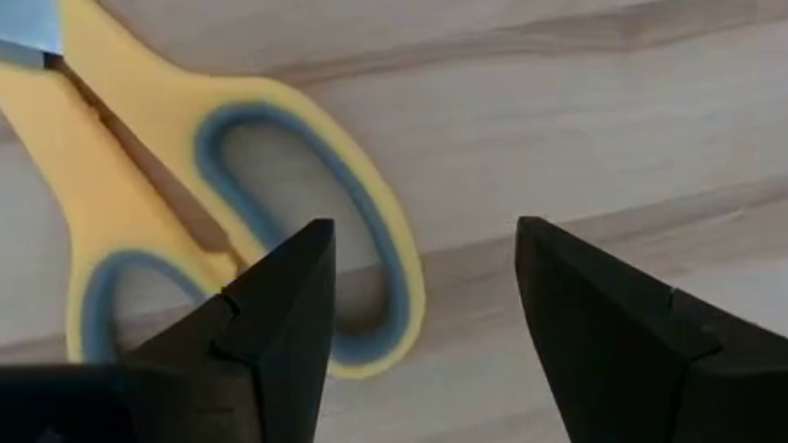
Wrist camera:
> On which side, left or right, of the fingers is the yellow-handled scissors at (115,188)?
left
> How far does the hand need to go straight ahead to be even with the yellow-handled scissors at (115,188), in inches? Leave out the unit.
0.2
